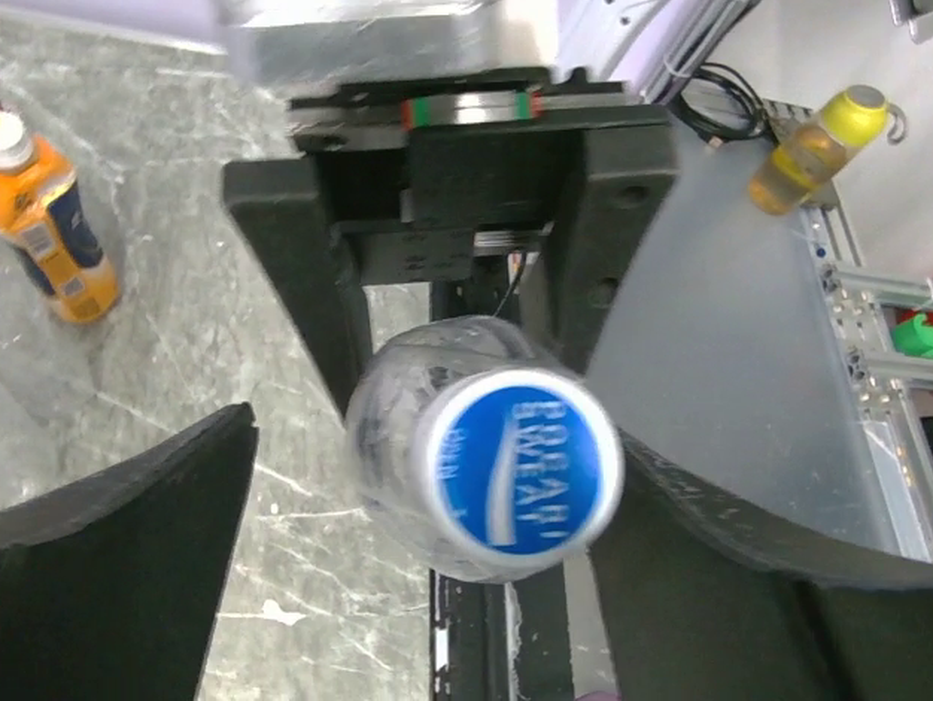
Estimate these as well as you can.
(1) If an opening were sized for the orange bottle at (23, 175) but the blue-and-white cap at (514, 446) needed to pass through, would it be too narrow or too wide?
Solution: Too wide
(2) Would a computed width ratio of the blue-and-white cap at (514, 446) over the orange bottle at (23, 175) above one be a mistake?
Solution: Yes
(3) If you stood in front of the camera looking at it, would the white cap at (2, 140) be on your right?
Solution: Yes
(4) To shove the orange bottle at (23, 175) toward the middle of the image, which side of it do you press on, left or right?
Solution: Left
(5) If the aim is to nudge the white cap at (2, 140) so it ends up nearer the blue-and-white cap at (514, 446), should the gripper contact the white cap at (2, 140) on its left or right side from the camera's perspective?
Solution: Left
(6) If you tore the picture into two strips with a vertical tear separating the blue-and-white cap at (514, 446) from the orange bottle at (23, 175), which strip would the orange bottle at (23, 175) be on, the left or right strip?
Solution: Left
